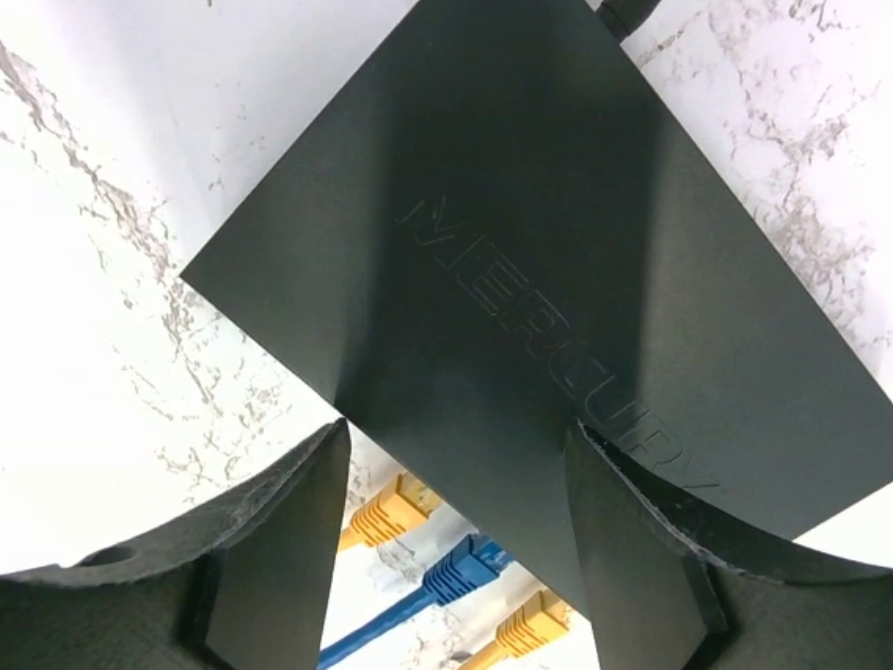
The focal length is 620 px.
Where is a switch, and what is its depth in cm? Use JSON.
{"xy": [559, 276], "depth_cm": 13.4}
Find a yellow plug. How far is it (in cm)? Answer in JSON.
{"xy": [388, 512], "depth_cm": 17.3}
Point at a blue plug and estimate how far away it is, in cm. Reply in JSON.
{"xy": [468, 567], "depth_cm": 18.1}
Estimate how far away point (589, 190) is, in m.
0.13
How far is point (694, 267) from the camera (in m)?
0.13
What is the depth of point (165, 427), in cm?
18.3
